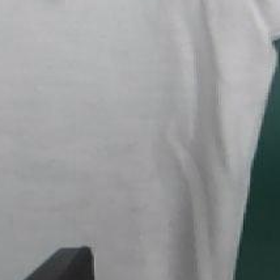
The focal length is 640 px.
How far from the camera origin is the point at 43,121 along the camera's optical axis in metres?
0.18

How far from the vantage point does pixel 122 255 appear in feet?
0.61

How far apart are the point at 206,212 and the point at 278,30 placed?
5.4 cm

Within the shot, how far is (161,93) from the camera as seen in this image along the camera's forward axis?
17.8 cm

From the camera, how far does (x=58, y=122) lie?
18.2cm

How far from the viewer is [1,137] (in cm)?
18.4

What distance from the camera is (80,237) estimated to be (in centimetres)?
18.5

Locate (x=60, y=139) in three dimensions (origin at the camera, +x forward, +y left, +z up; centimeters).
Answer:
(18.3, 2.2, 0.0)

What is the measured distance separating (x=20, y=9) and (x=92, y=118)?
0.04 meters

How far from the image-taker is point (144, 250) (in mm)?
184

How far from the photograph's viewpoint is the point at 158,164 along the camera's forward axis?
18.1cm

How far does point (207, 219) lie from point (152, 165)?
0.071 feet

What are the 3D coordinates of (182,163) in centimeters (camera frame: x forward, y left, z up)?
(18.0, -1.2, -0.6)

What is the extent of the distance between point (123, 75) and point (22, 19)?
0.101ft

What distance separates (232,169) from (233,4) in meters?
0.04

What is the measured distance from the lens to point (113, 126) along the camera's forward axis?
18.1 cm

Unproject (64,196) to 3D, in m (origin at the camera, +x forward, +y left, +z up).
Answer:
(0.184, 0.021, -0.016)
